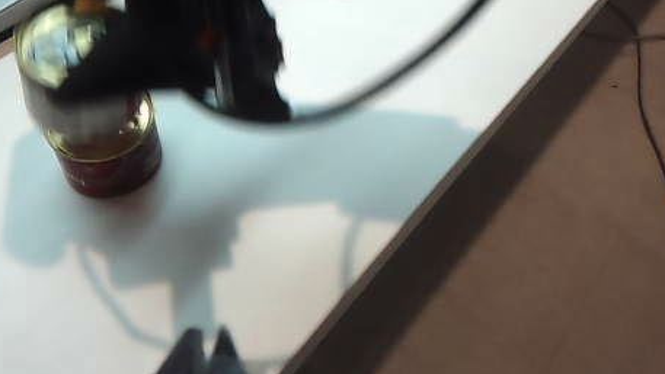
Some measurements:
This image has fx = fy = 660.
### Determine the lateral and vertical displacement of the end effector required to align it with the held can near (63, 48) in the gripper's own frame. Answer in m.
left: 0.078m, down: 0.038m

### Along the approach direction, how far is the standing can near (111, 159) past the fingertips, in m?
roughly 0.193m

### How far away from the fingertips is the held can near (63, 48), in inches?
roughly 7.9in

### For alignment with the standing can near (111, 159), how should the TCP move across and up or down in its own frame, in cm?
left: 6.9cm, down: 10.1cm

